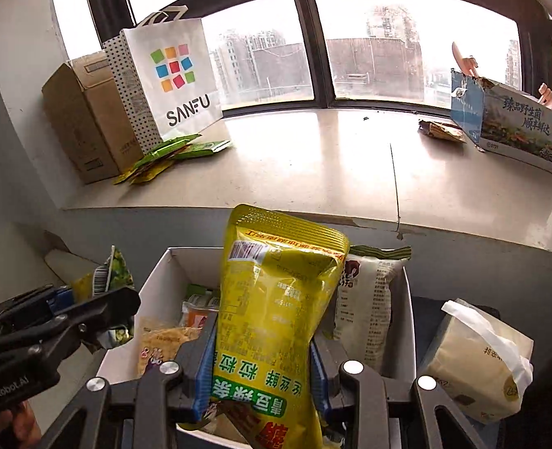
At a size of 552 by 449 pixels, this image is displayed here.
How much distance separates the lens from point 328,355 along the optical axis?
8.3cm

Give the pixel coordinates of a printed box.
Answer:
[517, 124]

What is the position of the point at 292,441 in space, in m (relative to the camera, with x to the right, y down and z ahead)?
(0.009, 0.092, 0.078)

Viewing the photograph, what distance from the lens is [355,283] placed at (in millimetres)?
220

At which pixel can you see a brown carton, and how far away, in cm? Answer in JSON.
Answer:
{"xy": [83, 120], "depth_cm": 49.7}

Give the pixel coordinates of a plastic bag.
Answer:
[476, 358]

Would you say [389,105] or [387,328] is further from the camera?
[389,105]

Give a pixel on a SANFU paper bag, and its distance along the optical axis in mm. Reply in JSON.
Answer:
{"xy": [173, 79], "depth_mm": 608}

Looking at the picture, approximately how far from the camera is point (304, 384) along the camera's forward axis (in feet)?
0.283

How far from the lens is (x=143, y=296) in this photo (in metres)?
0.260

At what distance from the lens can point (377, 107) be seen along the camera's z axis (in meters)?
0.653

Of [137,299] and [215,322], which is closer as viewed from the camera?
[215,322]

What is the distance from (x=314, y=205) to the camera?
0.315 metres

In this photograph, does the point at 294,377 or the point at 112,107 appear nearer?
the point at 294,377

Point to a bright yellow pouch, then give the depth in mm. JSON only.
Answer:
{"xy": [276, 308], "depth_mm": 98}

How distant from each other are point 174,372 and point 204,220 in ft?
1.055

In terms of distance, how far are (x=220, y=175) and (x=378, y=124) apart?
38.9 centimetres

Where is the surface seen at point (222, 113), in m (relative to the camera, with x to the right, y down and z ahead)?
(-0.187, -0.406, 0.836)

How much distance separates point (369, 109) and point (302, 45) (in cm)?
28.3

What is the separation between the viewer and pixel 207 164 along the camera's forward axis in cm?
49.3

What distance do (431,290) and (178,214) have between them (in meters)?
0.407

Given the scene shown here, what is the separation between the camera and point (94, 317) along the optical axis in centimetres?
9.9
